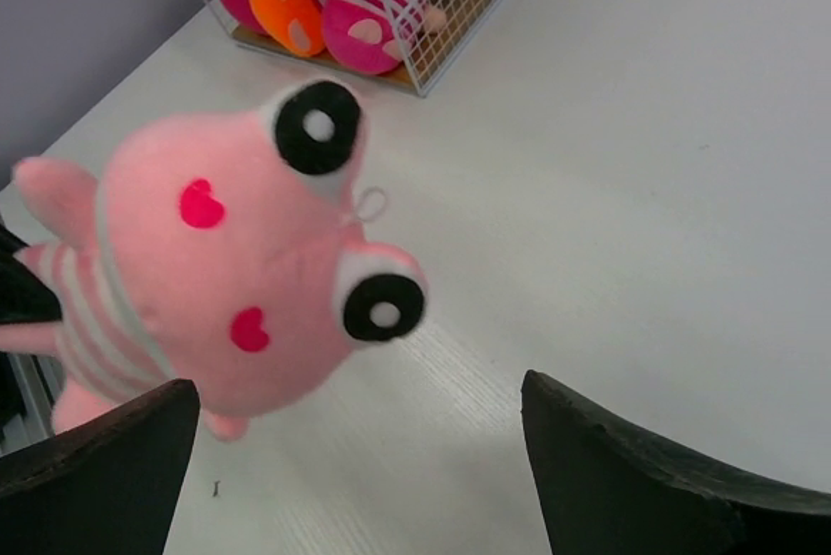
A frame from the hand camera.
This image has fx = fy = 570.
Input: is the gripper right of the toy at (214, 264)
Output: Yes.
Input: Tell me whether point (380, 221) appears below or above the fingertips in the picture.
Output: Above.
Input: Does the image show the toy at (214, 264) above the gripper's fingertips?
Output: Yes.
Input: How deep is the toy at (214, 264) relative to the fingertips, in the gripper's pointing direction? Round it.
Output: Approximately 5 cm.
